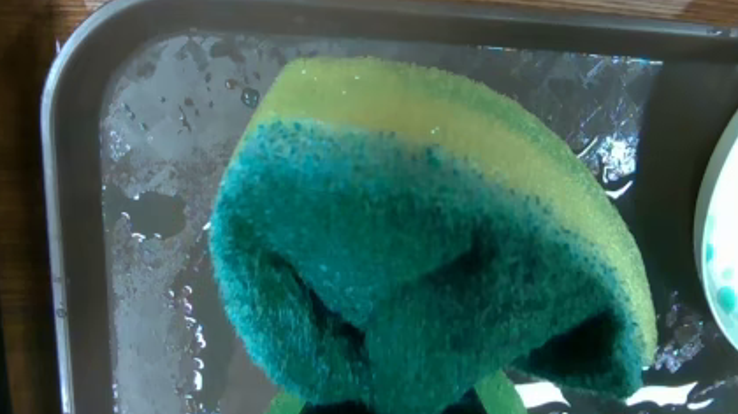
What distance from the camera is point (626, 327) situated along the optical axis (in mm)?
70

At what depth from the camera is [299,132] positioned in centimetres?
6.2

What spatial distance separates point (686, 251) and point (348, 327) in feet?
0.769

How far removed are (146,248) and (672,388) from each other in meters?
0.248

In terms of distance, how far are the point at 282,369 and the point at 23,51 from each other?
0.168 m

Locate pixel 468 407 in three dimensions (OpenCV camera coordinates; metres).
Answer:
(0.013, 0.025, 0.072)

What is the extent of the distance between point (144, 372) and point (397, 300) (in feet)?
0.607

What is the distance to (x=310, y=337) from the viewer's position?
7.2 cm

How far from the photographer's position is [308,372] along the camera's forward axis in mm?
73

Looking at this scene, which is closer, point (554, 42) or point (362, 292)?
point (362, 292)

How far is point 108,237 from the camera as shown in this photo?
20.7 cm

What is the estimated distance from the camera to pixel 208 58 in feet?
0.640

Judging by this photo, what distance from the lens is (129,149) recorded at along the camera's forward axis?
0.200m

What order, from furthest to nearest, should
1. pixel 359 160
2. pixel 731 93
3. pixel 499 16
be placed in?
pixel 731 93 > pixel 499 16 > pixel 359 160

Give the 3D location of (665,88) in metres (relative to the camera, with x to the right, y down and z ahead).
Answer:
(0.124, -0.050, 0.229)

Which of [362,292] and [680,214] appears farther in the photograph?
[680,214]

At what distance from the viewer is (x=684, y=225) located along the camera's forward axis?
25.1 centimetres

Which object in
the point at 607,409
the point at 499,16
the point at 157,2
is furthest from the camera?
the point at 607,409

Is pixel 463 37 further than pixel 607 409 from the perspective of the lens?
No

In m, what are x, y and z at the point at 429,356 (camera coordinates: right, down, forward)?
(0.007, 0.018, 0.070)

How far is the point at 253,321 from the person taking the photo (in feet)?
0.237

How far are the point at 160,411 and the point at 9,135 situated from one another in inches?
4.57
